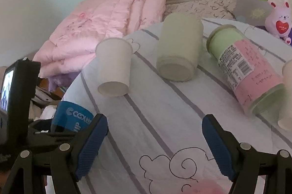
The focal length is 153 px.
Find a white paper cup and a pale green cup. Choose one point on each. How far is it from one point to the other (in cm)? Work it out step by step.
White paper cup: at (115, 68), depth ≈ 23.6 cm
Pale green cup: at (179, 51), depth ≈ 21.3 cm
Offset across the image ≈ 10.0 cm
Depth offset = 23.6 - 21.3 = 2.3 cm
Straight-line distance = √(offset across the image² + depth offset²) = √(10.0² + 2.3²) = 10.3 cm
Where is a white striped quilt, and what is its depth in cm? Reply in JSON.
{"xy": [157, 117], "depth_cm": 21.7}
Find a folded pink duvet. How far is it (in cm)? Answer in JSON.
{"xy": [107, 24], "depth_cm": 85.9}
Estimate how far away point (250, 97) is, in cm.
14.8
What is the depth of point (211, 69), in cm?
24.6
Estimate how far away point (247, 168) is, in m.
0.06
